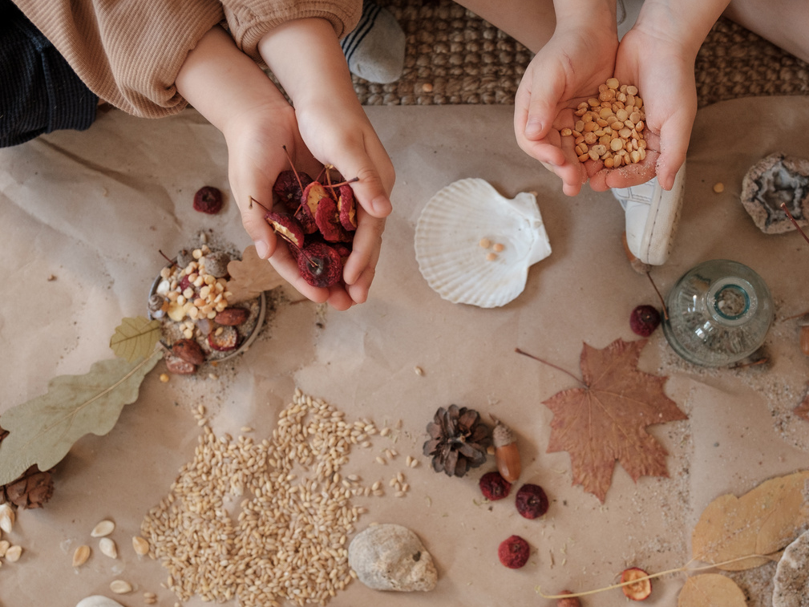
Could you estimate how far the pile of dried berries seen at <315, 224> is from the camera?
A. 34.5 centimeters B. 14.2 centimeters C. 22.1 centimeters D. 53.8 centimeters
D
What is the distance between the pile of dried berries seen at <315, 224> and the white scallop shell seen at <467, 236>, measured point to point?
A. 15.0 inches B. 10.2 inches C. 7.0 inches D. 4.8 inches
C
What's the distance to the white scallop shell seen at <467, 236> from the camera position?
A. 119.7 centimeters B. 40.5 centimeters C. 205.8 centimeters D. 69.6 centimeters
D
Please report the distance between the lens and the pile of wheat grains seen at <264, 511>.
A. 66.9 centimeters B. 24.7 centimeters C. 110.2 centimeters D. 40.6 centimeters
A
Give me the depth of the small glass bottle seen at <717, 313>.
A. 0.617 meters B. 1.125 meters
A
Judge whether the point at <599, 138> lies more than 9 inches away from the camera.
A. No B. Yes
B
